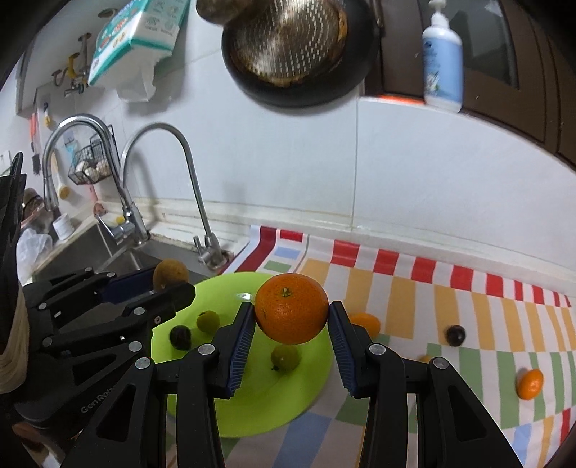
Query: What's the camera depth reading for the point at (302, 138)? Answer in a sentence.
Result: It's about 11.8 in away.
Query: Checking: how far is the point at (311, 190) from my camera right now? Tell me briefly.
Result: Maybe 13.7 in.
Query: At what distance from the camera does the point at (439, 212) appear? Tell me briefly.
Result: About 11.0 in.
